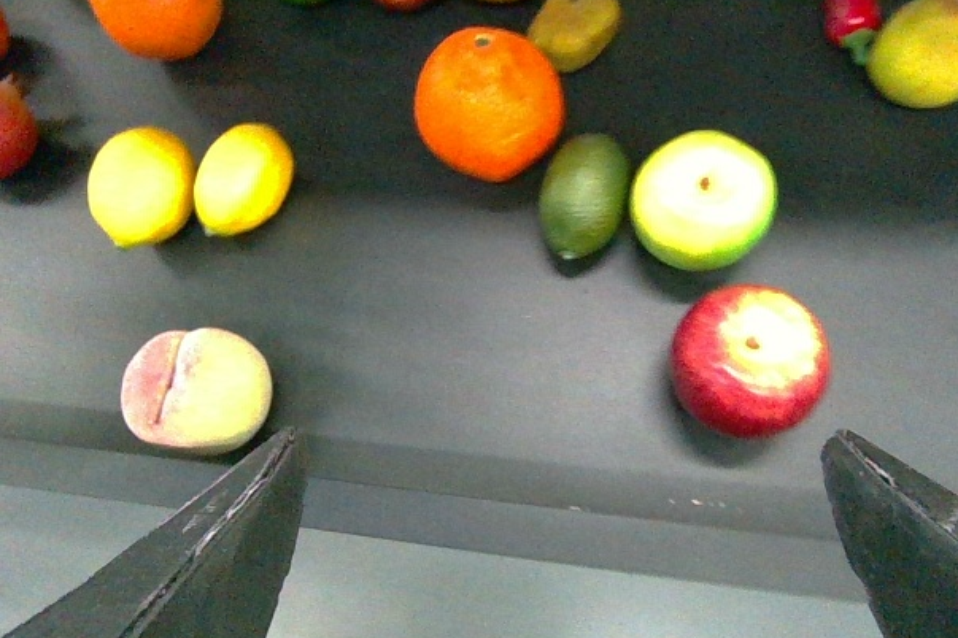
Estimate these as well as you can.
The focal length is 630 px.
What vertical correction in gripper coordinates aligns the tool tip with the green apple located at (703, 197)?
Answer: 5.8 centimeters down.
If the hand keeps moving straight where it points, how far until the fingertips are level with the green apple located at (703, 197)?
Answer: 27.6 centimeters.
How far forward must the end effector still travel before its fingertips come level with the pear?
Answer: 35.6 centimeters.
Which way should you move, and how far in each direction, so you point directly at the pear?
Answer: 26.5 centimeters to the right / 1.9 centimeters up.
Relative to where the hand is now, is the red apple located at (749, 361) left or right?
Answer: Right.
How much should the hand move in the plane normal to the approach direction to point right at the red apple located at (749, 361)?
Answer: 11.5 centimeters to the right / 11.6 centimeters down.
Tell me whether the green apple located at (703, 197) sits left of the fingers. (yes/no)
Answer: No.
